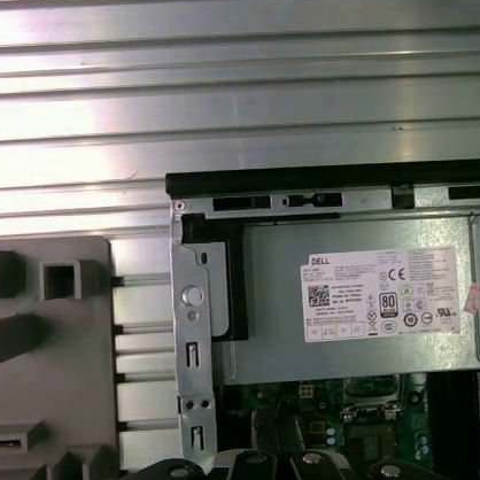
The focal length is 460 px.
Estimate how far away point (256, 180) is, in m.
0.211
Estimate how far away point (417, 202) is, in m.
0.215
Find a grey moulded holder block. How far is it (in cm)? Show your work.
Location: (76, 278)
Edges: (39, 281), (101, 278)
Size in pixels = √((101 - 39)² + (281 - 278)²) = 62 px
True size ≈ 4.9 cm
Distance = focal length × true size / size in pixels = 460 × 4.9 / 62 = 36.4 cm
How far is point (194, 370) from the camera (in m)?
0.207
